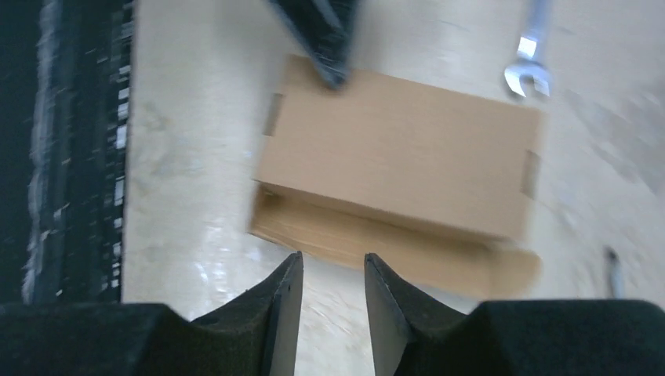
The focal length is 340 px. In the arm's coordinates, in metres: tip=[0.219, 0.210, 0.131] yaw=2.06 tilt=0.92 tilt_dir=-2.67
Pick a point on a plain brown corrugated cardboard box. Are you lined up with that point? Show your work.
Plain brown corrugated cardboard box: at (395, 174)
Where the gripper would land if lowered straight down: (332, 241)
Offset right in the image ≈ 0.040 m
Offset up in the image ≈ 0.046 m
Image right, in the arm's axes = (cos(yaw), sin(yaw)) = (cos(2.06), sin(2.06)) = (-0.470, 0.883)
Image up, in the arm's axes = (-sin(yaw), cos(yaw)) = (-0.883, -0.470)
Move = offset right · image right + offset up · image up = 0.040 · (-0.470, 0.883) + 0.046 · (-0.883, -0.470) = (-0.059, 0.014) m
Target = tip + move = (0.219, 0.210) + (-0.059, 0.014) = (0.160, 0.224) m
Distance to move = √((-0.059)² + 0.014²) = 0.061 m
Lined up (within 0.02 m)? 0.061 ≥ 0.02, so no
